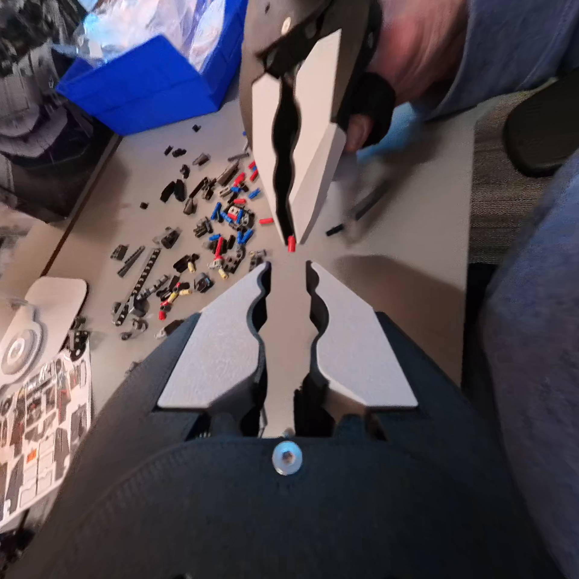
**Question:** What's the z-distance of pixel column 218, row 216 from the camera?
**Answer:** 0.280m

**Question:** What's the z-distance of pixel column 199, row 216 from the camera?
**Answer:** 0.301m

**Question:** What's the z-distance of pixel column 399, row 404 from the camera?
**Answer:** 0.063m

**Question:** What's the z-distance of pixel column 283, row 382 from the camera?
**Answer:** 0.187m

